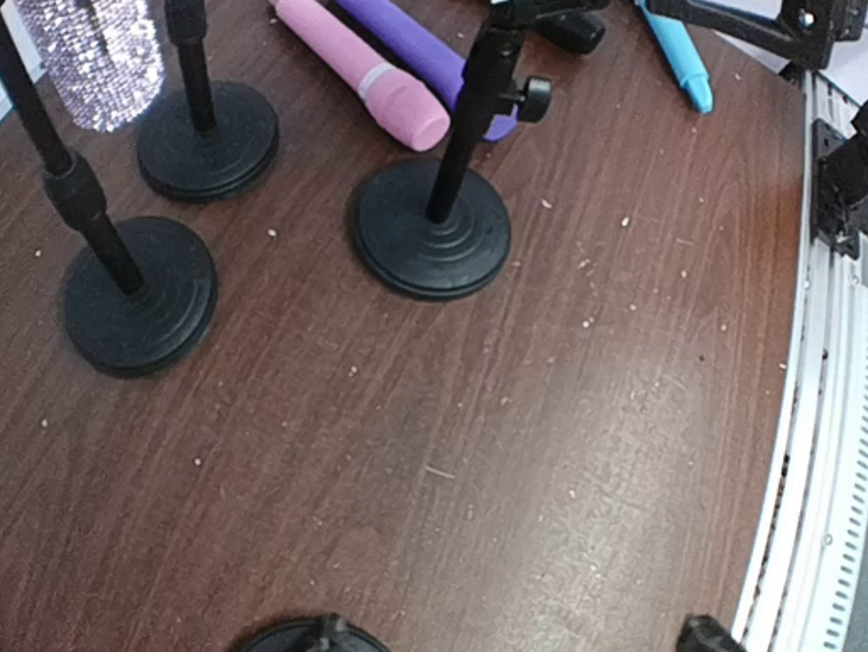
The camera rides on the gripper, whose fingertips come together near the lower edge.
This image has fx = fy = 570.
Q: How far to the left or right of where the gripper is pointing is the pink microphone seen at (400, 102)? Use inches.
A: 3.3 in left, more or less.
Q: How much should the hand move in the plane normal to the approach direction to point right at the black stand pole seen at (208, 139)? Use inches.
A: It's 8.6 in left and 3.2 in up in the gripper's frame.
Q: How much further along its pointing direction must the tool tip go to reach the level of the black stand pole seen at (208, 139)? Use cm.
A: 31.2 cm ahead.
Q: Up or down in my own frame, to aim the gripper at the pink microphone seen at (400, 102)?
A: In the gripper frame, the vertical direction toward the pink microphone seen at (400, 102) is up.
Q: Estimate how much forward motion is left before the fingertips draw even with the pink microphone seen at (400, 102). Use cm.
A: 35.5 cm forward.
